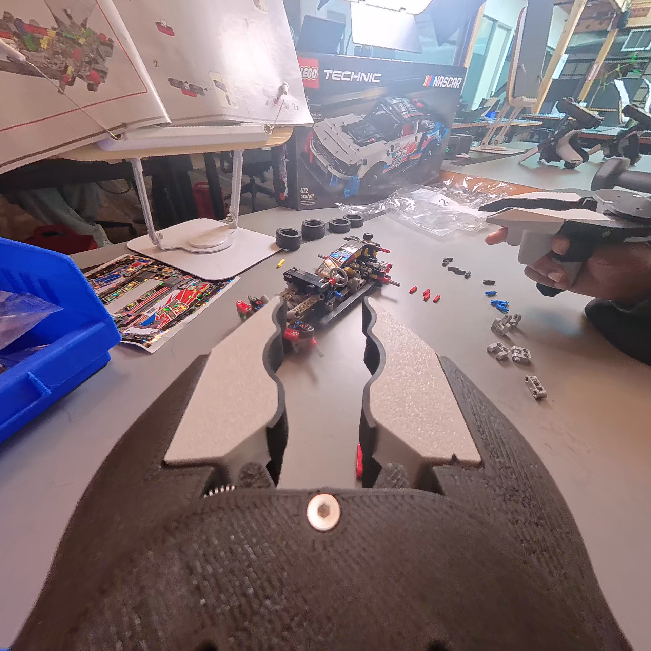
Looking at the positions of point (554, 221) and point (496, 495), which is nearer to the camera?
point (496, 495)

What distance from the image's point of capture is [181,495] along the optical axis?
56 millimetres

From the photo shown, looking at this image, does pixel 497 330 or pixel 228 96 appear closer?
pixel 497 330

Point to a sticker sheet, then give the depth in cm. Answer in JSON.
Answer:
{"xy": [155, 299], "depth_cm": 34.0}

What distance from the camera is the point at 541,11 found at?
2.970ft

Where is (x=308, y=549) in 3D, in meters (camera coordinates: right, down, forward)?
(-0.003, 0.037, 0.045)

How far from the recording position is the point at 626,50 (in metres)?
4.37

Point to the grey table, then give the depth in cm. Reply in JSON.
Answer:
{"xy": [458, 339], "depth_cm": 30.4}

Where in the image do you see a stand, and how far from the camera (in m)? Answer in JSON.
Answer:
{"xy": [193, 248], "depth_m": 0.434}

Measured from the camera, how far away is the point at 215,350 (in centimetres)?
9.6

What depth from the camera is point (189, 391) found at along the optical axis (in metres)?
0.08

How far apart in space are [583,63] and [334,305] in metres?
7.62

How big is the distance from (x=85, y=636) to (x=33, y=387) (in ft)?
0.75

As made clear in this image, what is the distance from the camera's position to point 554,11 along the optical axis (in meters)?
4.63

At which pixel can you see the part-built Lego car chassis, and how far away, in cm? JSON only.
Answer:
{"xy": [334, 281], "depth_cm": 29.8}

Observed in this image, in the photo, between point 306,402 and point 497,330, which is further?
point 497,330

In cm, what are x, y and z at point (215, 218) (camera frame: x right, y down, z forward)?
(-79.9, -78.1, 198.9)

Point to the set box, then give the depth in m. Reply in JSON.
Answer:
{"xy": [373, 134], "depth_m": 0.584}

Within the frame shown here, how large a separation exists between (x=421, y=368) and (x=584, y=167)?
3.941 ft

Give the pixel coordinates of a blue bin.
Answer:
[53,334]

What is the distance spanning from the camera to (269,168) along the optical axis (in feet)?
8.25

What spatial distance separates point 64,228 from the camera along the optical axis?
5.145ft

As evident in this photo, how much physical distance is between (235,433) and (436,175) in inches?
32.08
